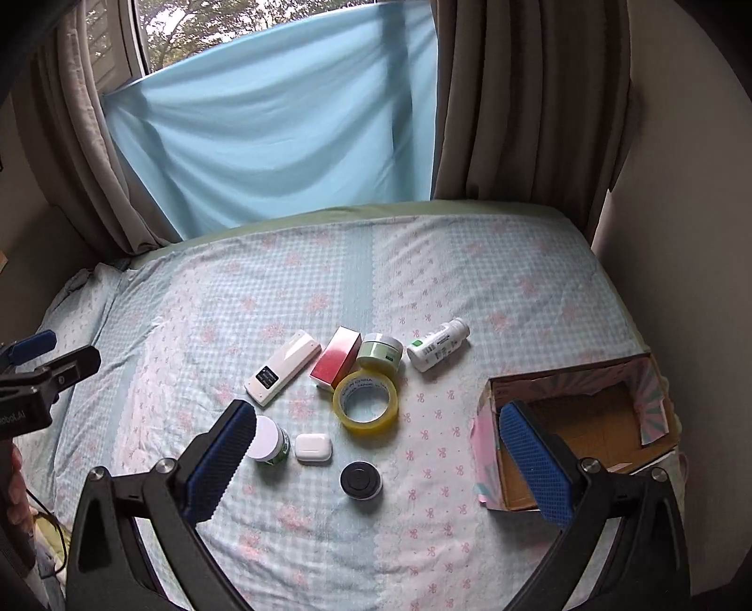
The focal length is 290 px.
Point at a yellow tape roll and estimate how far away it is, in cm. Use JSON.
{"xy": [361, 378], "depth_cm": 44.8}
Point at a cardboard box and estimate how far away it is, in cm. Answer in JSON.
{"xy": [612, 410], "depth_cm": 35.9}
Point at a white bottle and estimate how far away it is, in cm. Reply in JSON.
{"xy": [426, 351], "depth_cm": 44.5}
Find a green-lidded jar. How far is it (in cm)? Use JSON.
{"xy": [270, 446], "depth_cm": 36.9}
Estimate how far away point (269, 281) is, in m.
0.637
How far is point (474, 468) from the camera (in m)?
0.367
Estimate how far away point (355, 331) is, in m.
0.489
